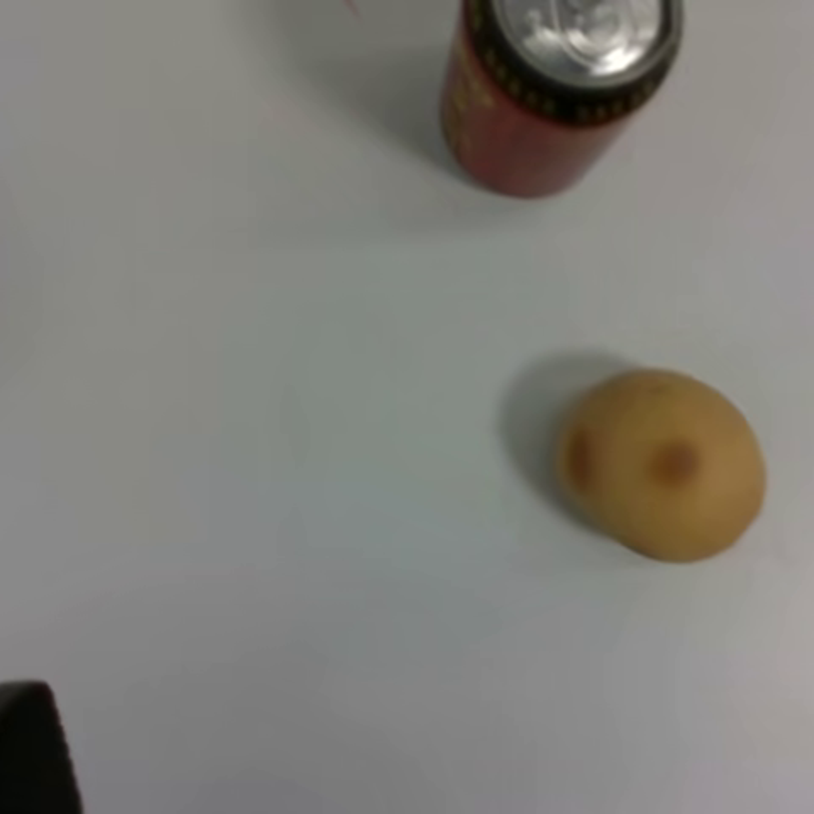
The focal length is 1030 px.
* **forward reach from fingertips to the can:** 19 centimetres
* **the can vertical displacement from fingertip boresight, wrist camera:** up: 5 centimetres
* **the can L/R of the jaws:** right
